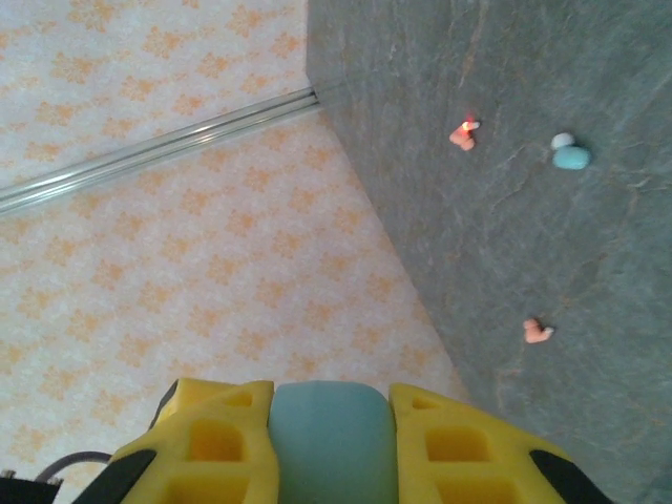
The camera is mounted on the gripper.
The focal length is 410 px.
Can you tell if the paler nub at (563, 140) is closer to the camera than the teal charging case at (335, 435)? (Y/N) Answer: N
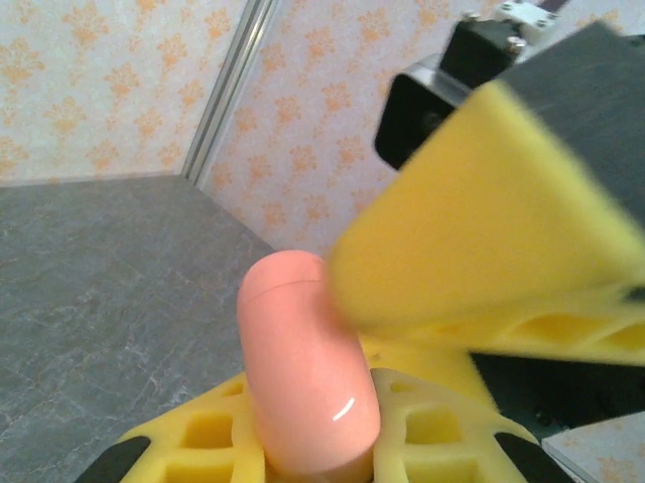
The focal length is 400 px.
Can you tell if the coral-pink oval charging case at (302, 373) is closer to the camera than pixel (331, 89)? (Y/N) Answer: Y
